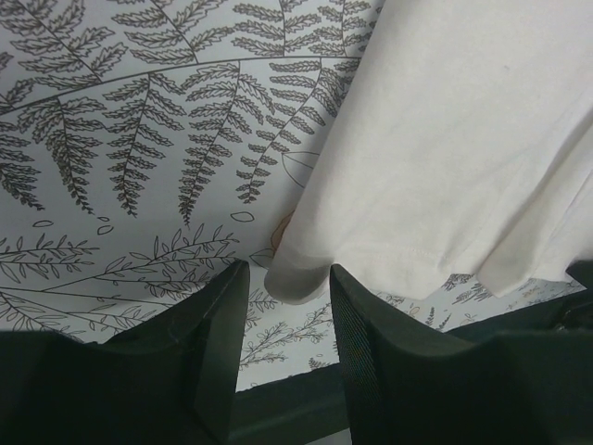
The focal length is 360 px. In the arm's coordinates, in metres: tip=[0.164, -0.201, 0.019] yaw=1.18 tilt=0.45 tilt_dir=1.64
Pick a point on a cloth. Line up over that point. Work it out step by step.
Cloth: at (454, 166)
Going straight down, the gripper lands at: (285, 269)
Error right in the picture ≈ 0.075 m
Error up in the picture ≈ 0.032 m
Picture right, in the arm's axes = (cos(yaw), sin(yaw)) = (cos(1.18), sin(1.18)) = (0.381, 0.925)
Picture up, in the arm's axes = (-sin(yaw), cos(yaw)) = (-0.925, 0.381)
Move = error right × picture right + error up × picture up = 0.075 × (0.381, 0.925) + 0.032 × (-0.925, 0.381) = (-0.001, 0.082) m
New position = tip + move = (0.164, -0.201) + (-0.001, 0.082) = (0.163, -0.119) m
Distance to move = √((-0.001)² + 0.082²) = 0.082 m
Already lined up (within 0.02 m)? 0.082 ≥ 0.02, so no
